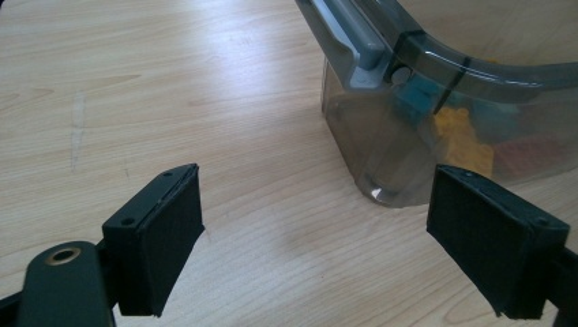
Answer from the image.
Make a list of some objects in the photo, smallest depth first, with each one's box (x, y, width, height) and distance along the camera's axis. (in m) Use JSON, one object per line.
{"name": "transparent plastic container", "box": [297, 0, 281, 207], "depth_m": 0.145}
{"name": "orange toy", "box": [434, 106, 59, 71], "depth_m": 0.156}

